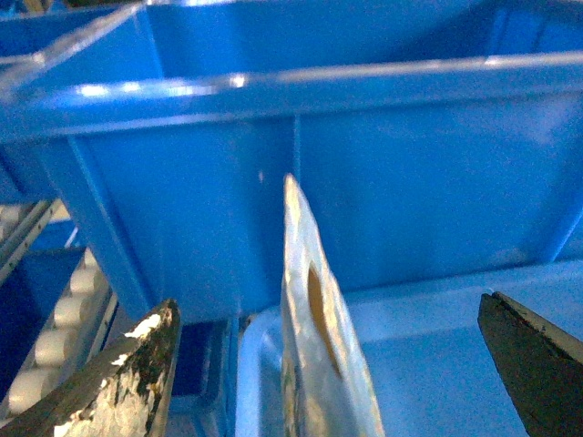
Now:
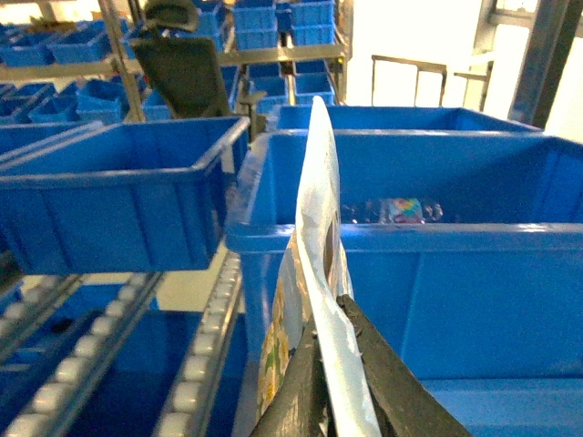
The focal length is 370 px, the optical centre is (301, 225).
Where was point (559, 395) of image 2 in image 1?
[494, 290]
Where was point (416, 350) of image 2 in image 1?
hidden
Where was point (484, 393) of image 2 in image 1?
[407, 300]
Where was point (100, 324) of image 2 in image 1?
out of view
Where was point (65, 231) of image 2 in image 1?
out of view
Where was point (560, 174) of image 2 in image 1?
[508, 37]
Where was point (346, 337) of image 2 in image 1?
on the gripper
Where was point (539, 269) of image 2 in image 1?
[469, 130]
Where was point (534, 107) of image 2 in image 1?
out of view
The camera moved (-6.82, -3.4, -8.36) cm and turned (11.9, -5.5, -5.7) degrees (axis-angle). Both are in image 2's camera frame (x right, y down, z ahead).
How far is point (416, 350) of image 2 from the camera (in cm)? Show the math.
In image 1: hidden, so can't triangulate
Estimated depth ≈ 31.1 cm
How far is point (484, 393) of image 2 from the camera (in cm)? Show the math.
In image 1: (407, 300)
Lens distortion: small
With the camera's turn undone = (407, 300) rotated by (-11.9, 5.5, 5.7) degrees = (443, 402)
Disparity in x = 443 − 484 = -41 px
Pixels from centre = 443 − 301 = 142 px
Depth = (focal length × move right − pixels from centre × move ahead) / disparity = (370 × (-6.82) − 142 × (-8.36)) / (-41) = (-2523.4 − (-1187.12)) / (-41) = -1336.28 / (-41) = 32.6 cm
